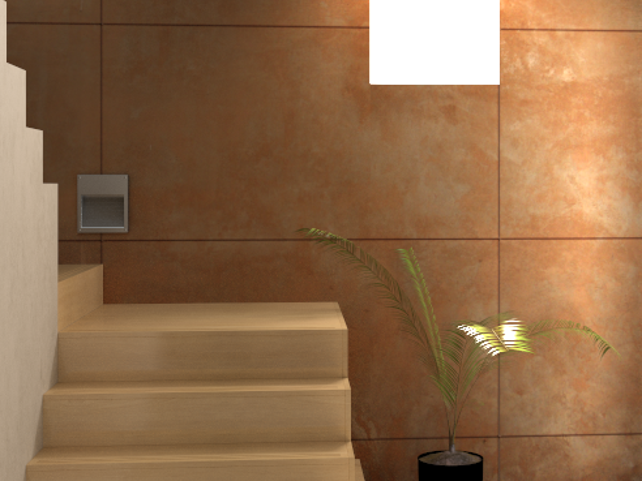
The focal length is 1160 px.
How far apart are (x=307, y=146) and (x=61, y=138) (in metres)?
1.09

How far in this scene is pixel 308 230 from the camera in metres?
5.30

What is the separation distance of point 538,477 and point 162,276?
196cm

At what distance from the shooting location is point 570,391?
536 centimetres

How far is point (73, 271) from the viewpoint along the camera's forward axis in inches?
190

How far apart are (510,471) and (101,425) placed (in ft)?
7.01

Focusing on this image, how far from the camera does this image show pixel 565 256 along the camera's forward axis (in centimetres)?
533

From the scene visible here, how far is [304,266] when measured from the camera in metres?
5.30

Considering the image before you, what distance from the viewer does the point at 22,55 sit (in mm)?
5229

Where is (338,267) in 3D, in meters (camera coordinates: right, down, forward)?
(0.08, 0.12, 5.31)

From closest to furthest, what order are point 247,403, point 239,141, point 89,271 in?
1. point 247,403
2. point 89,271
3. point 239,141

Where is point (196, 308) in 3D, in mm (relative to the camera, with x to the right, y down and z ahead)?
(-536, 292, 5089)

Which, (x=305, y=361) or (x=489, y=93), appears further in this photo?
(x=489, y=93)

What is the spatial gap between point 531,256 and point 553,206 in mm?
253

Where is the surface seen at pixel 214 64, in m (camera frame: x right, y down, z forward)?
(-0.48, -0.80, 5.25)

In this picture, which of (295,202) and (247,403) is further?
(295,202)

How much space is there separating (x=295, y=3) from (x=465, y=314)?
1627 millimetres

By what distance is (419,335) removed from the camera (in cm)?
500

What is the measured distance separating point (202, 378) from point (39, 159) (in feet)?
3.27

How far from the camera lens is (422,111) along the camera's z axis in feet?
17.3

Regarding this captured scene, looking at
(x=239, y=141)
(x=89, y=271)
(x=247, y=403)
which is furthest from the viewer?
(x=239, y=141)

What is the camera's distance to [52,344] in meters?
4.21

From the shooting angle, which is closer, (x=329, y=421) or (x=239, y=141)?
(x=329, y=421)
